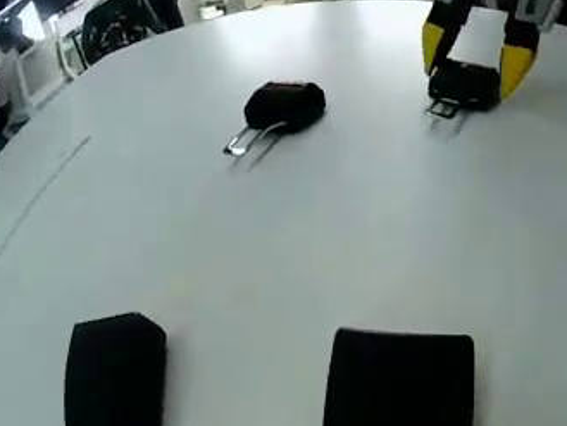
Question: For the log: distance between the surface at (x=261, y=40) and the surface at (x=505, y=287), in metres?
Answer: 0.422 m

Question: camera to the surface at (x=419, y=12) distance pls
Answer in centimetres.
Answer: 43.3 cm

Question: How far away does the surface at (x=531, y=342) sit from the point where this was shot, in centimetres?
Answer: 11.7 cm

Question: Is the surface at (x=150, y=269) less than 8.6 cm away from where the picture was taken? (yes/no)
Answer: no

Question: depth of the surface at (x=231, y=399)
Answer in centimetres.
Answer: 14.0 cm

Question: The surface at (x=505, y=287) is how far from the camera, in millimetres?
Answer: 138 mm

